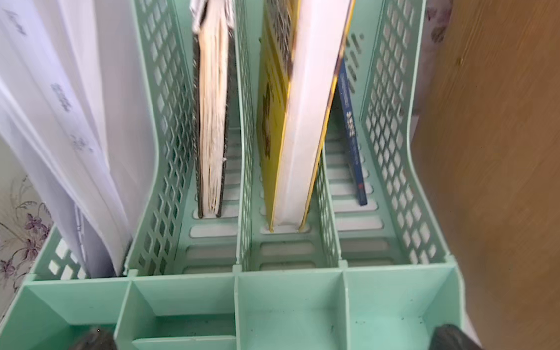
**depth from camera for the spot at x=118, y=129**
Around 23.8cm.

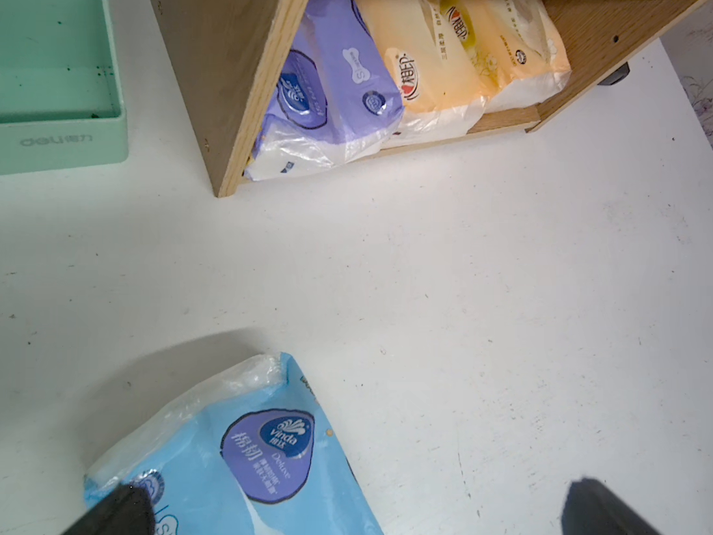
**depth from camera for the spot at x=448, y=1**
Around 32.7cm.

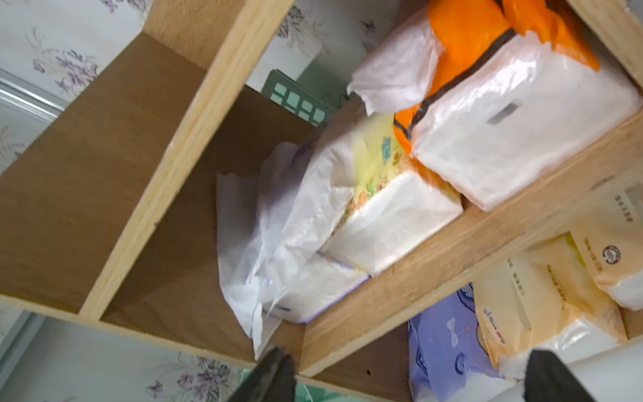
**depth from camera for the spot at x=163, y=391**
Around 75.6cm.

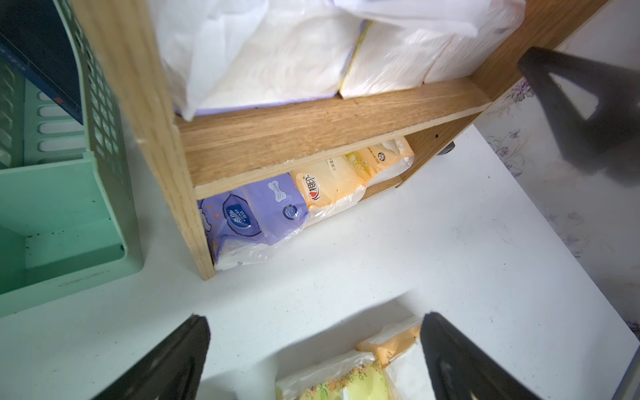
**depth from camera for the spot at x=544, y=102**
Around 16.2cm.

